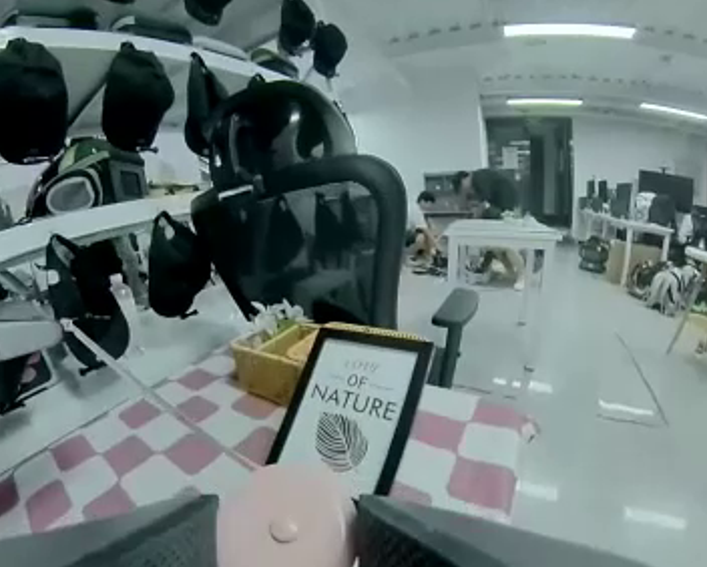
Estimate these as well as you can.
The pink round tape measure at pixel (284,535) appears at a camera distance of 0.084 meters.
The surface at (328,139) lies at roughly 0.489 meters from the camera.
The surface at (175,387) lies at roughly 0.505 meters from the camera.
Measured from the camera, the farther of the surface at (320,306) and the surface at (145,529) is the surface at (320,306).
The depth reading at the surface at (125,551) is 0.039 meters.
